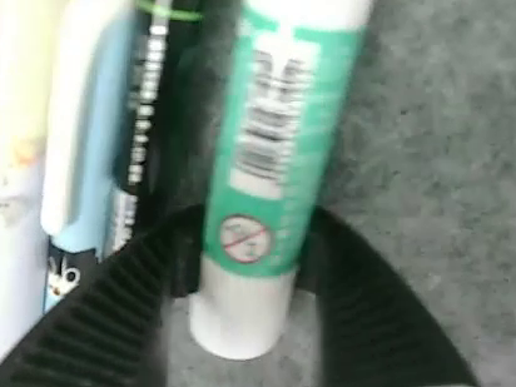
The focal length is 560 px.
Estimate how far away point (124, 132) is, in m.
0.107
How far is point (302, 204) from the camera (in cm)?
10.2
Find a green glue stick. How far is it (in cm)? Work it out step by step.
Position in the image: (286, 85)
Edges: (220, 130), (330, 156)
Apparent span = sqrt((330 - 220)^2 + (156 - 130)^2) = 113 px
Actual span: about 2.0 cm
Depth = focal length * actual span / apparent span = 560 * 2.0 / 113 = 9.9 cm
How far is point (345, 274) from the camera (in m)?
0.103
